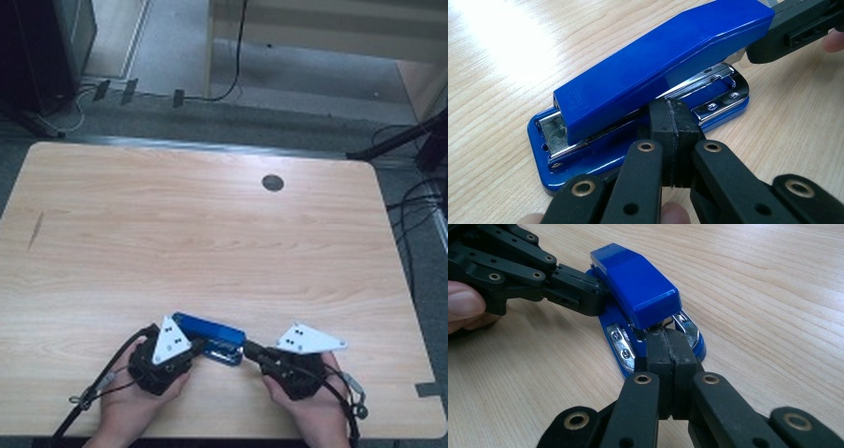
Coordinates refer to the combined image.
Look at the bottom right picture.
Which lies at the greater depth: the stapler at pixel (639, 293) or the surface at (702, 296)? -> the surface at (702, 296)
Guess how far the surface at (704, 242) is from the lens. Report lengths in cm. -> 21.5cm
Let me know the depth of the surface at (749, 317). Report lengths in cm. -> 15.0cm
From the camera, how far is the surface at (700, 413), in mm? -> 68mm
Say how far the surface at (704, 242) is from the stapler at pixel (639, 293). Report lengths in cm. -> 16.5cm
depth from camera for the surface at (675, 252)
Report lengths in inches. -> 8.4in
